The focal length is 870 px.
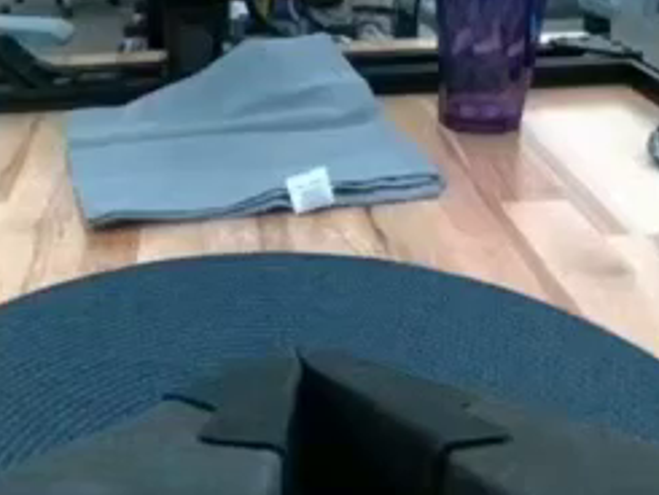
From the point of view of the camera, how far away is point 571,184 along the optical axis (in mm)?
586

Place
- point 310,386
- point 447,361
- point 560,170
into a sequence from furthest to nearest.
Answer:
point 560,170 > point 447,361 > point 310,386

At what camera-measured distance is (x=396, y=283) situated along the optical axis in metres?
0.46

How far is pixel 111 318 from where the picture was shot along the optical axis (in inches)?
16.47

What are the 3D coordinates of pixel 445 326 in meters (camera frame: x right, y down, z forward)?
(0.053, 0.037, 0.420)

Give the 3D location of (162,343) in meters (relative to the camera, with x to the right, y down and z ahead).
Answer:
(-0.079, 0.045, 0.400)

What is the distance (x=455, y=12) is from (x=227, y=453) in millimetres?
618

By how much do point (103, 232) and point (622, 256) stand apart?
0.29 meters

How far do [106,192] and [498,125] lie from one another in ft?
0.99

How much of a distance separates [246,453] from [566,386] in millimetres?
339

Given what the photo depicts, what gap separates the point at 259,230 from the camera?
518 mm

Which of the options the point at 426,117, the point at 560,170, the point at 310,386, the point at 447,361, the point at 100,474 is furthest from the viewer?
the point at 426,117

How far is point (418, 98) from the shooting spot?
0.75 meters

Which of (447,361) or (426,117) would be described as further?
(426,117)

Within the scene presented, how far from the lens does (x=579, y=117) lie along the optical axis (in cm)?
71.0

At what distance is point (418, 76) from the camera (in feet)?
2.50

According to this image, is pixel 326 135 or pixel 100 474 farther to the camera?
pixel 326 135

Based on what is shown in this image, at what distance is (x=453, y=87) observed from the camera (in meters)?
0.67

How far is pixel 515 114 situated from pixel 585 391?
1.116 ft

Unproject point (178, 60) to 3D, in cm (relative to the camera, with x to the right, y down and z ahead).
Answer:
(-12.8, -15.7, 72.1)

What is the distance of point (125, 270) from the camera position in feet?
1.52

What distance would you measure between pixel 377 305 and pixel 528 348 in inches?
2.92
